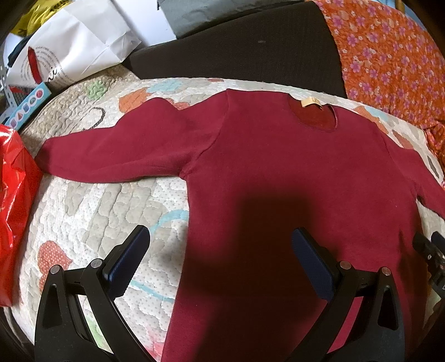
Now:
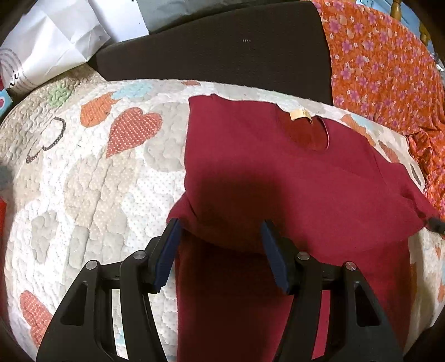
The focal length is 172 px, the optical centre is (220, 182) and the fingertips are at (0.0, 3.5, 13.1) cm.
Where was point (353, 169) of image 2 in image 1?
[363, 149]
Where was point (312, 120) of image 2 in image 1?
[322, 106]
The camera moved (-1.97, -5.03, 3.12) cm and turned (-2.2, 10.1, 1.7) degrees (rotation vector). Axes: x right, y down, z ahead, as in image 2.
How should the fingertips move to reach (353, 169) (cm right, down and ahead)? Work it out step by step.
Same point in image 1: (363, 149)
Lens distortion: too large to triangulate
Depth ≈ 20.7 cm
Right of the camera ≈ 20.8 cm
Down from the camera ≈ -2.1 cm
From the fingertips = (right, down, depth) − fingertips = (20.8, -2.1, 20.7) − (0.0, 3.5, 13.1) = (20.8, -5.6, 7.6) cm
Is that point where the fingertips would close? no
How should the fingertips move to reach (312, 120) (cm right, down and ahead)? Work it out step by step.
Same point in image 1: (322, 106)
Lens distortion: too large to triangulate
Depth ≈ 25.8 cm
Right of the camera ≈ 16.3 cm
Down from the camera ≈ -11.0 cm
From the fingertips = (right, down, depth) − fingertips = (16.3, -11.0, 25.8) − (0.0, 3.5, 13.1) = (16.3, -14.5, 12.7) cm
Is that point where the fingertips would close? no
